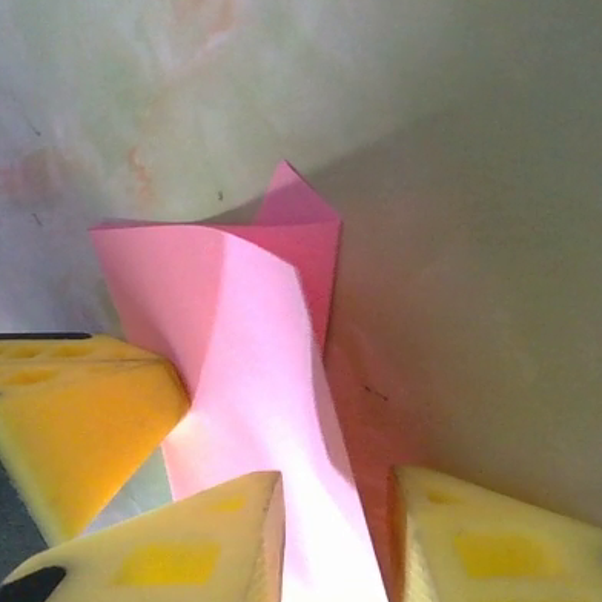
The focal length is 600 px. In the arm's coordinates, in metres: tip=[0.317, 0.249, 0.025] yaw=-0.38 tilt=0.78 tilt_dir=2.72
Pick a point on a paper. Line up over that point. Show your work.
Paper: pixel (229, 301)
Spot straight below the gripper: (382, 457)
Offset right in the image ≈ -0.036 m
Offset up in the image ≈ 0.018 m
Image right, in the arm's axes = (cos(yaw), sin(yaw)) = (cos(-0.38), sin(-0.38)) = (0.929, -0.371)
Image up, in the arm's axes = (-sin(yaw), cos(yaw)) = (0.371, 0.929)
Move = offset right × image right + offset up × image up = -0.036 × (0.929, -0.371) + 0.018 × (0.371, 0.929) = (-0.027, 0.030) m
Goal = tip + move = (0.317, 0.249) + (-0.027, 0.030) = (0.290, 0.279) m
Length of the move = √((-0.027)² + 0.030²) = 0.040 m
Lined up already (within 0.02 m)? 0.040 ≥ 0.02, so no
